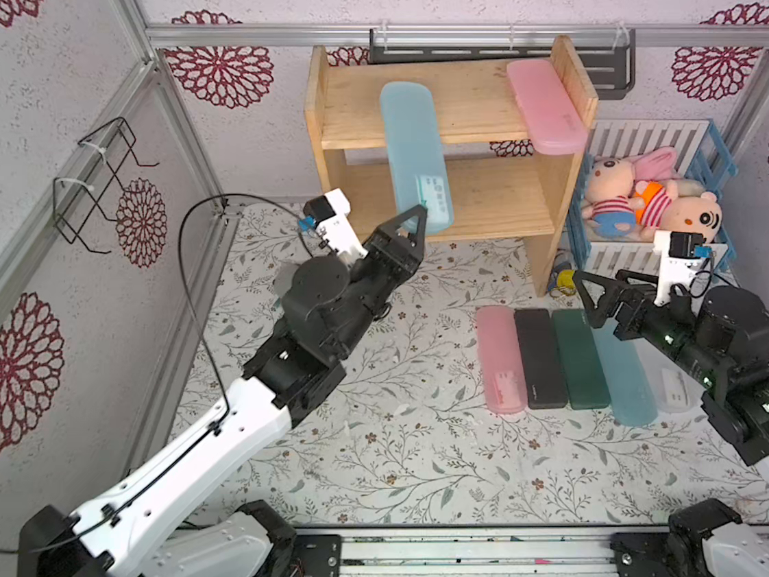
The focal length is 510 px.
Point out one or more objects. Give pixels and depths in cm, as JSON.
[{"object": "dark grey pencil case", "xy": [545, 381], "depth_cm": 93.2}, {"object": "pink rabbit plush doll", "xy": [612, 182], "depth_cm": 107.0}]
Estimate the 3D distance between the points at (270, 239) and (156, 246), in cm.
23.4
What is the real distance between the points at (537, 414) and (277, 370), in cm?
54.2
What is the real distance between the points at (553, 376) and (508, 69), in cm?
54.2
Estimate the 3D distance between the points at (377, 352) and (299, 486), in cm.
26.6
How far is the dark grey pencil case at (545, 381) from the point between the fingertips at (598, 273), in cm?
30.7
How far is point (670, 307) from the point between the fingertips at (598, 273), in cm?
11.8
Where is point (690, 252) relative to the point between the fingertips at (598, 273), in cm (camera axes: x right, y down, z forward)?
6.9, -3.0, -11.7
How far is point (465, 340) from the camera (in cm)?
99.8
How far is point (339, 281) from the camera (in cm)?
49.7
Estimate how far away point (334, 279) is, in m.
0.50
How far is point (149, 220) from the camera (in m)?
1.00
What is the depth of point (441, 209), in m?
0.67
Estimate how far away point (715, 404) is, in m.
0.52
